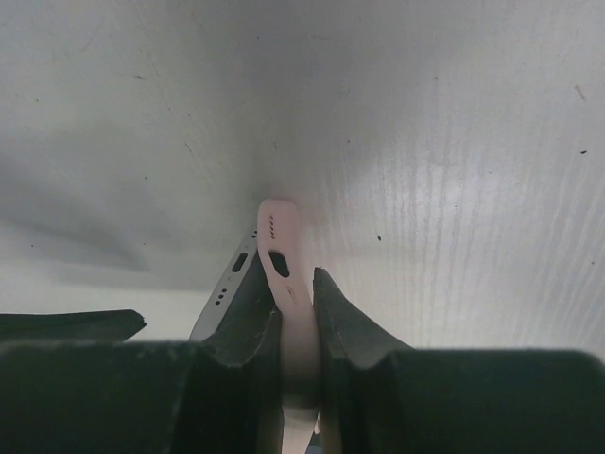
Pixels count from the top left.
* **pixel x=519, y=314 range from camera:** 17 cm
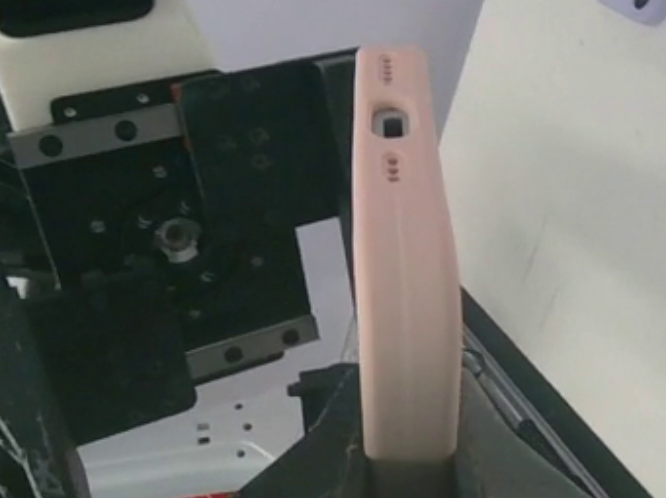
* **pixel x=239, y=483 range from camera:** 49 cm
